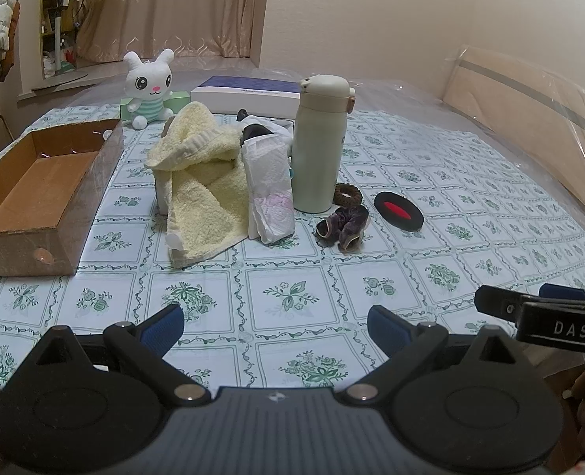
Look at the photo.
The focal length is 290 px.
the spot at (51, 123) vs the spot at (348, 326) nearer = The spot at (348, 326)
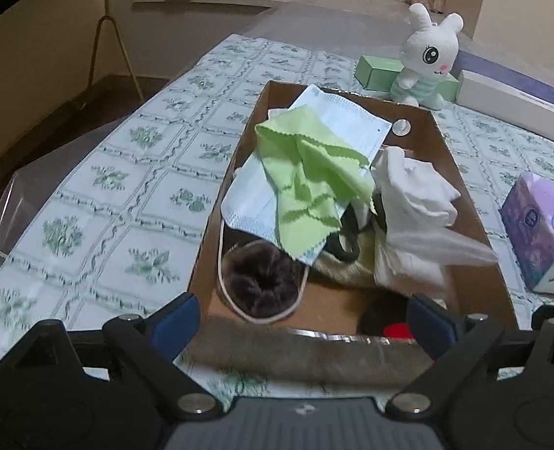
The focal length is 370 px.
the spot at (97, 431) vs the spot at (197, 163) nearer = The spot at (97, 431)
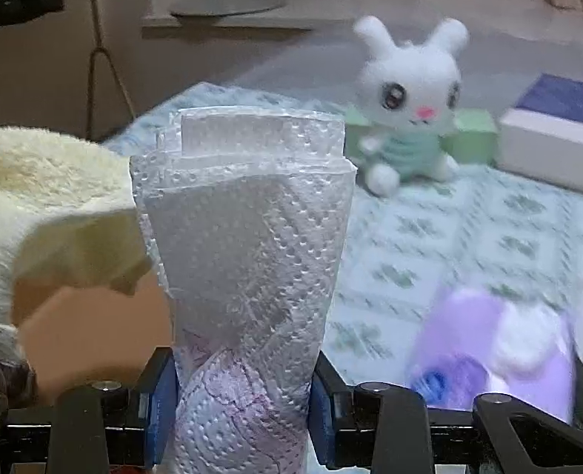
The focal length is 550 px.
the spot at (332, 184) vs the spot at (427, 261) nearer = The spot at (332, 184)
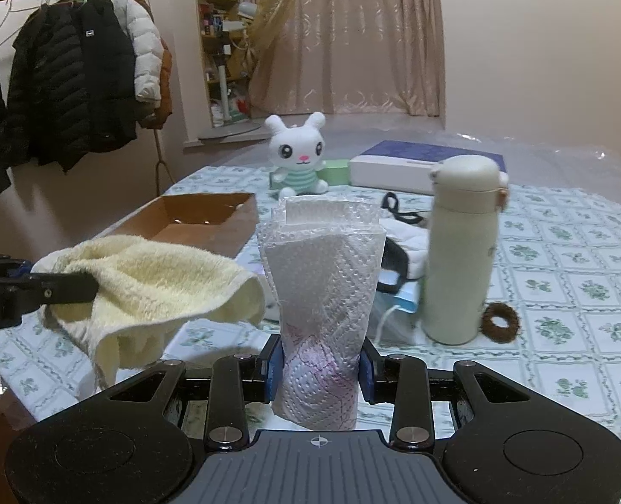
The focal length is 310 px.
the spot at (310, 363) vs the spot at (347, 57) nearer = The spot at (310, 363)
